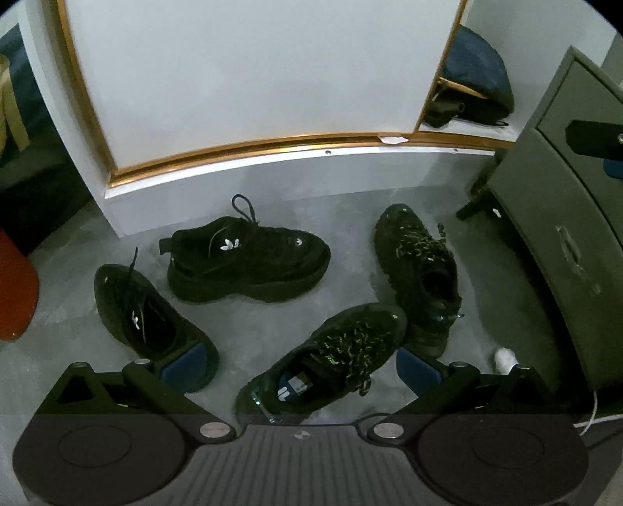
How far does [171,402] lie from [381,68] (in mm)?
500

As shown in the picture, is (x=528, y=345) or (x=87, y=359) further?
(x=528, y=345)

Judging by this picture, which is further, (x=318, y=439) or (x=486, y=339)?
(x=486, y=339)

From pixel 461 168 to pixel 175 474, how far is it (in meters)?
0.754

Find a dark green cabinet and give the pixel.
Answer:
(560, 241)

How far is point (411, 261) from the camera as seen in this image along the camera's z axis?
41.8 cm

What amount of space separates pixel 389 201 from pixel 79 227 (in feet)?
2.240

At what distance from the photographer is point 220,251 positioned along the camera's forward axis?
38.2 centimetres

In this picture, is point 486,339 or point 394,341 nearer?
point 394,341

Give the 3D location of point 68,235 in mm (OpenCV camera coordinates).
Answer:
(-506, -97, 487)

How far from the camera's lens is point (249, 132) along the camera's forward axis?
0.430m

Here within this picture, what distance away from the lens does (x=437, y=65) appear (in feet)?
1.196

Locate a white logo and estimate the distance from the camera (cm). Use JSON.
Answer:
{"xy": [229, 245], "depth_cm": 38.3}

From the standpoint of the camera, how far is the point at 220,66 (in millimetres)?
309

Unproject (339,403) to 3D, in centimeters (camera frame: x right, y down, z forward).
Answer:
(5.7, 18.2, 40.6)

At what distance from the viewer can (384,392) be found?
41.7cm

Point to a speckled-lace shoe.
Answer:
(335,358)

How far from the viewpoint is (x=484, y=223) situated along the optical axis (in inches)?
23.87

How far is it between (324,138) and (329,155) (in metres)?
0.036

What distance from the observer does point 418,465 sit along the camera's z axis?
4.8 cm
